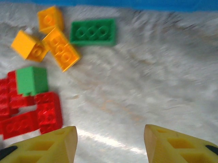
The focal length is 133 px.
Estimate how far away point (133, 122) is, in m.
0.186
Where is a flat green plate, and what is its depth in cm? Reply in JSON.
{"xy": [92, 32], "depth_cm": 18.9}
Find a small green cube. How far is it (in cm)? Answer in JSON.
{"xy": [31, 79], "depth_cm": 19.6}
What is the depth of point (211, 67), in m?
0.163
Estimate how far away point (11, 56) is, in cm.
25.0
